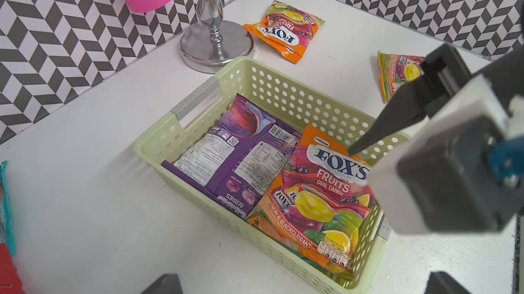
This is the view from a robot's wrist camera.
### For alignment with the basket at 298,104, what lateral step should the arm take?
1.9 cm to the right.

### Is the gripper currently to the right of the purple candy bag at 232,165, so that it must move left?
Yes.

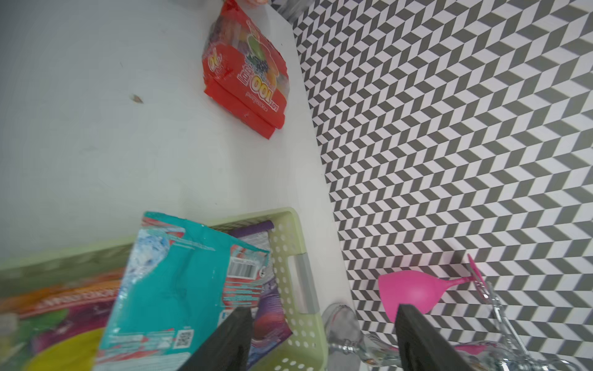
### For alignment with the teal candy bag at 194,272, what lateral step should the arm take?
10.6 cm to the left.

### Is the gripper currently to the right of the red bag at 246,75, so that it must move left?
Yes.

